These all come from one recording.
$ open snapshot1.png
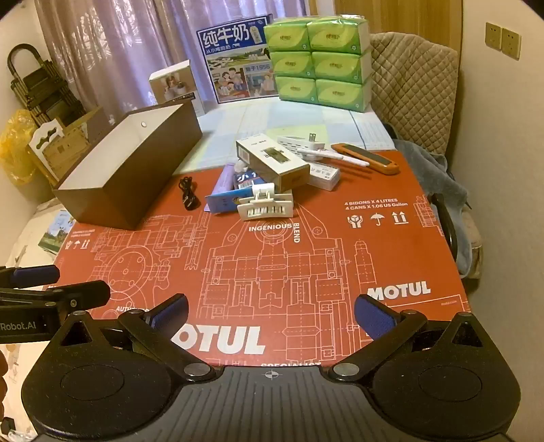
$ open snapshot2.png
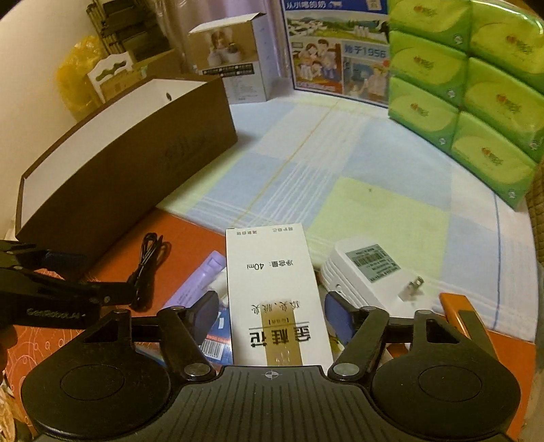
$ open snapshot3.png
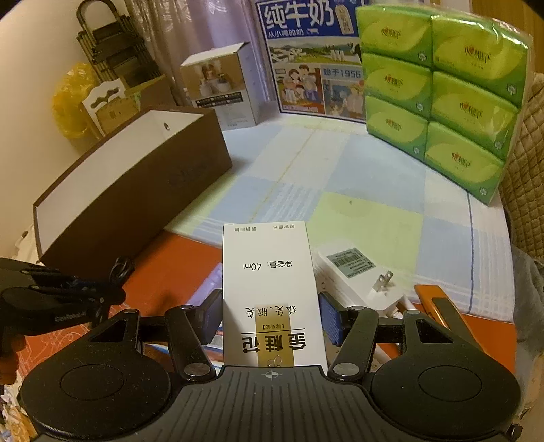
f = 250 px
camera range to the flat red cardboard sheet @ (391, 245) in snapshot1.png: 13 inches
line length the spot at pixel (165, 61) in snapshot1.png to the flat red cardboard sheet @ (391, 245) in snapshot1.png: 70 inches
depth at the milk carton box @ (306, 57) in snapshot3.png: 16 inches
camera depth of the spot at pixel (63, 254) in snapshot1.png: 18 inches
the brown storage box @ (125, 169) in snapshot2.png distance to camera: 11 inches
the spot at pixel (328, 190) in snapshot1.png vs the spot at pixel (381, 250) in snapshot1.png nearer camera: the spot at pixel (381, 250) in snapshot1.png
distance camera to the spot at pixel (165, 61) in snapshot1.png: 52 inches
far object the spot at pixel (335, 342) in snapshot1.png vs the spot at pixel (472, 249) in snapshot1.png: the spot at pixel (472, 249) in snapshot1.png
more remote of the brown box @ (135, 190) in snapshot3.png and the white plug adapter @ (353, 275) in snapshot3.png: the brown box
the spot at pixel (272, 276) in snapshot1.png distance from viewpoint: 14 inches
